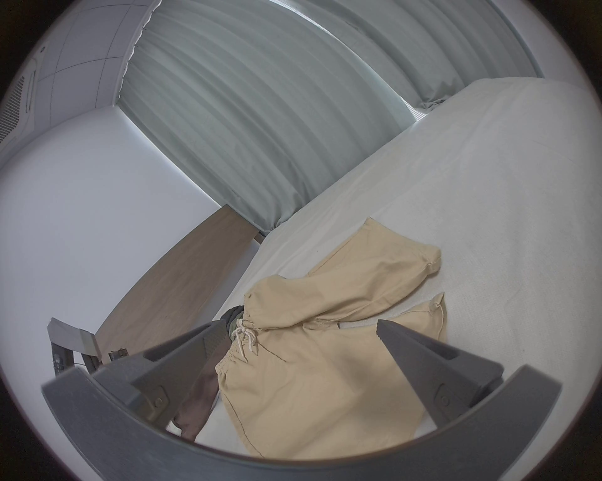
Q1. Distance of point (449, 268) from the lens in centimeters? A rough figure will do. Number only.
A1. 16

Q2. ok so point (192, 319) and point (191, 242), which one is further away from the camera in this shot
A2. point (191, 242)

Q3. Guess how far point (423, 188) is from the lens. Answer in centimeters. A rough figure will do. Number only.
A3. 30

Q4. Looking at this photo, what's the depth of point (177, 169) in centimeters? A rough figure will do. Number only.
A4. 123

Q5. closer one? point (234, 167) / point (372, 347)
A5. point (372, 347)

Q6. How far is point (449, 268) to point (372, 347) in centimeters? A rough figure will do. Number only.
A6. 14

